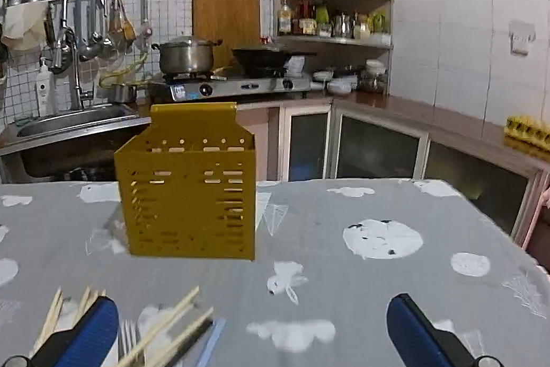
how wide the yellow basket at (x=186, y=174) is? Around 14.8 cm, I'd say.
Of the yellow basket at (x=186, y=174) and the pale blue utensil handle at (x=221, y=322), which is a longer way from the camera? The yellow basket lies farther out.
